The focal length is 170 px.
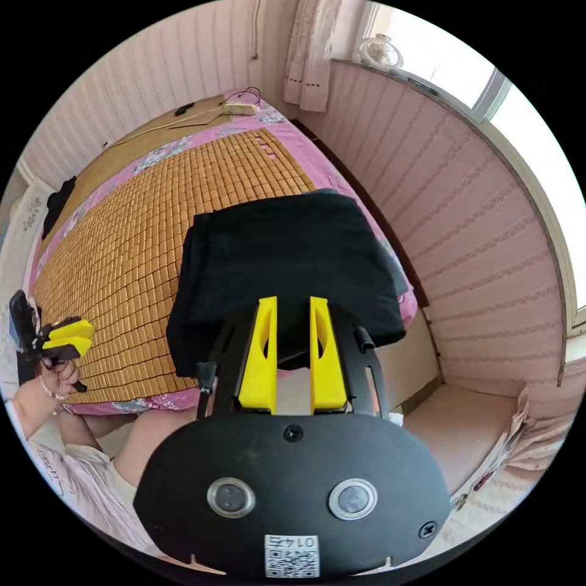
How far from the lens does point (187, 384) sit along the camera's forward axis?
28.7 centimetres
